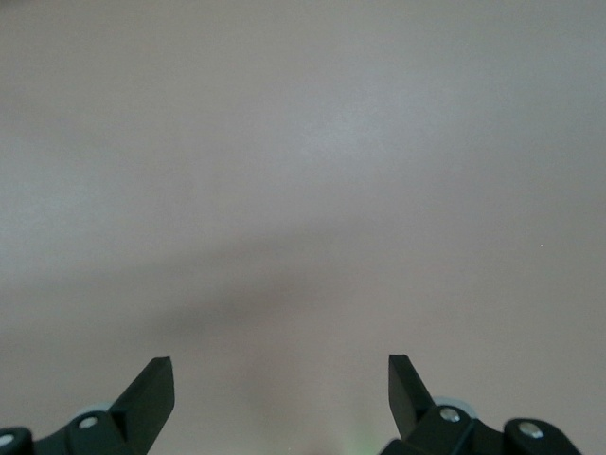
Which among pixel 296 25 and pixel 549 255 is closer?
pixel 296 25

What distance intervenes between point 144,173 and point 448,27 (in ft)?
1.839

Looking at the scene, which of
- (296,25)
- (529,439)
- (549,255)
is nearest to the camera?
(529,439)

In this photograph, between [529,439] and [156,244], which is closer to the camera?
[529,439]

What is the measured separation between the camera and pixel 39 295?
0.663 m

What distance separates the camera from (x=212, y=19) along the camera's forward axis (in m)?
0.592

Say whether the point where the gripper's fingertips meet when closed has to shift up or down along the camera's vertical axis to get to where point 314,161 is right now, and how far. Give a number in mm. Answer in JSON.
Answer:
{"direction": "up", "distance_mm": 174}

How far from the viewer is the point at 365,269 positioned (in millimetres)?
647

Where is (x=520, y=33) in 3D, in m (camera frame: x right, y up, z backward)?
(0.348, 0.316, -0.587)

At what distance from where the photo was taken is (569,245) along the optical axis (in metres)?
0.635

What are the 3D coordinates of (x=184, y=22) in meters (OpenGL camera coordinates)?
(-0.198, 0.338, -0.594)

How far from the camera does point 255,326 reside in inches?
26.21

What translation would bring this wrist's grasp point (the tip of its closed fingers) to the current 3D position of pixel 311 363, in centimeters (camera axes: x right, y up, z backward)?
(2.1, -18.8, -51.0)

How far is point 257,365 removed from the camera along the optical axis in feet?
2.219

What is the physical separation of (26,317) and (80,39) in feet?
1.647

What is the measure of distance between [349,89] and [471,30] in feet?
0.707

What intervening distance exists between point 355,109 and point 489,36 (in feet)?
0.799

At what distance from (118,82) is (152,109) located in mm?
71

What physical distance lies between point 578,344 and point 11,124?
1.072 meters

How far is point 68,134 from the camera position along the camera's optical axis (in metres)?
0.622

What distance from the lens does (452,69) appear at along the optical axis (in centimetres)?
59.7

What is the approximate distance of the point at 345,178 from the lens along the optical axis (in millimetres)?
626

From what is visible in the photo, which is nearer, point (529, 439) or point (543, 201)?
point (529, 439)

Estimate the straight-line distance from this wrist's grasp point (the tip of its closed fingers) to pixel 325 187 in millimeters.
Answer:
485

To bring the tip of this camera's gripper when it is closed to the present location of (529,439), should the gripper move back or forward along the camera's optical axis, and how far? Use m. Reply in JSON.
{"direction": "back", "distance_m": 0.072}

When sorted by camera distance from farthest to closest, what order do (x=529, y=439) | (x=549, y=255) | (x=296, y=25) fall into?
(x=549, y=255) > (x=296, y=25) > (x=529, y=439)

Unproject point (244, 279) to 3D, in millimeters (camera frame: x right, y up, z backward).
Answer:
(-108, -89, -653)
